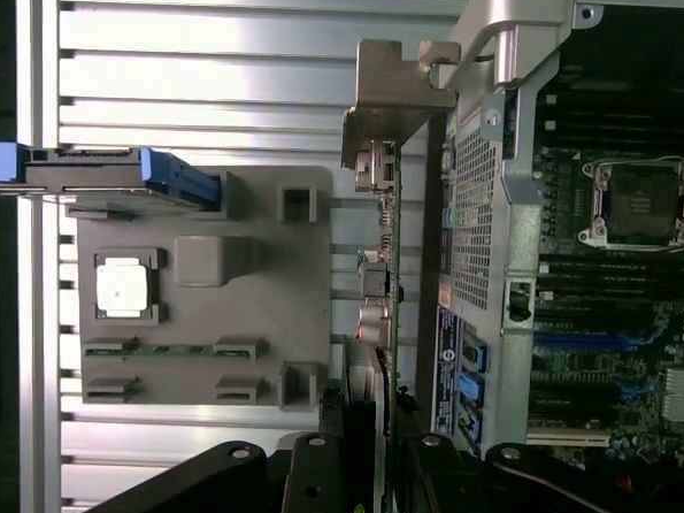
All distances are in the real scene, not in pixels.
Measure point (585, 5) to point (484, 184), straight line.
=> 3.9 inches.
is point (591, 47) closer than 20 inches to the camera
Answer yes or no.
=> Yes.
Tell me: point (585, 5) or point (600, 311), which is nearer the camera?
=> Point (585, 5).
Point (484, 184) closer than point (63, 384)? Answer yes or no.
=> Yes.
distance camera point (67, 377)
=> 15.9 inches.
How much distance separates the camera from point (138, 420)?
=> 15.8 inches.
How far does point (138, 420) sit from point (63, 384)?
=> 2.9 inches.
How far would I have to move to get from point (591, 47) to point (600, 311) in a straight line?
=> 8.2 inches.
